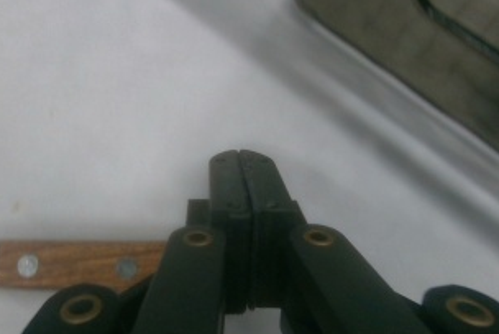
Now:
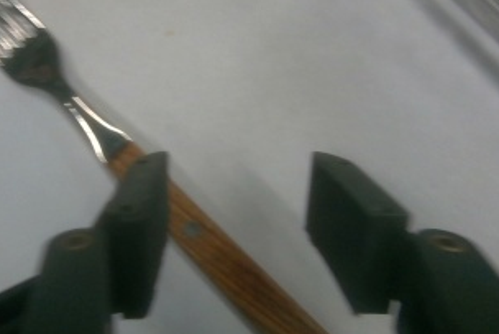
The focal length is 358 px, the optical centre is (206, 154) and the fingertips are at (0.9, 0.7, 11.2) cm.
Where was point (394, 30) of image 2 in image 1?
[303, 153]
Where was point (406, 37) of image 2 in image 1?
[318, 160]
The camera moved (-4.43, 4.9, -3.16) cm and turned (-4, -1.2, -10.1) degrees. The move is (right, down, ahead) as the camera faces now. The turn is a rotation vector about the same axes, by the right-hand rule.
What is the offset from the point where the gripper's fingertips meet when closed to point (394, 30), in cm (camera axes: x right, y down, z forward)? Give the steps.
Same point in image 1: (303, 153)
Lens distortion: small
Without the rotation = (303, 153) rotated by (4, 1.2, 10.1) degrees = (312, 146)
Parallax in y = 146 - 30 = 116 px
Pixels from centre = 146 - 154 = -8 px
Depth = (focal length * move down - pixels from centre * move ahead) / parallax = (358 * 4.9 - (-8) * (-3.16)) / 116 = (1754.2 - 25.28) / 116 = 1728.92 / 116 = 14.9 cm
Right of the camera = (x - centre x) * depth / focal length = (394 - 206) * 14.9 / 358 = 7.8 cm
Down from the camera = (y - centre y) * depth / focal length = (30 - 154) * 14.9 / 358 = -5.2 cm
From the fingertips = (right, down, depth) - fingertips = (7.8, -5.2, 14.9) - (0.9, 0.7, 11.2) = (6.9, -5.9, 3.7) cm
Is that point where the fingertips would close? no
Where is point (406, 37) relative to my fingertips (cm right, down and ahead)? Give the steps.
Same point in image 1: (318, 160)
Lens distortion: small
Without the rotation = (318, 160) rotated by (4, 1.2, 10.1) degrees = (326, 155)
Parallax in y = 155 - 37 = 118 px
Pixels from centre = 155 - 154 = 1 px
Depth = (focal length * move down - pixels from centre * move ahead) / parallax = (358 * 4.9 - 1 * (-3.16)) / 118 = (1754.2 - (-3.16)) / 118 = 1757.36 / 118 = 14.9 cm
Right of the camera = (x - centre x) * depth / focal length = (406 - 206) * 14.9 / 358 = 8.3 cm
Down from the camera = (y - centre y) * depth / focal length = (37 - 154) * 14.9 / 358 = -4.9 cm
From the fingertips = (right, down, depth) - fingertips = (8.3, -4.9, 14.9) - (0.9, 0.7, 11.2) = (7.4, -5.6, 3.7) cm
Is that point where the fingertips would close? no
